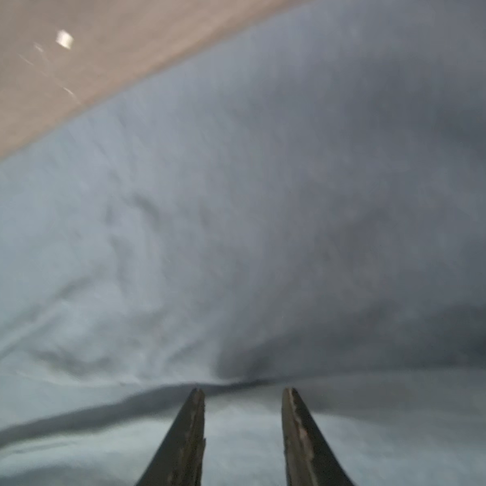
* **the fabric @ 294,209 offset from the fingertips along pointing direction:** 3.3 centimeters
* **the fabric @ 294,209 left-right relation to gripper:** right
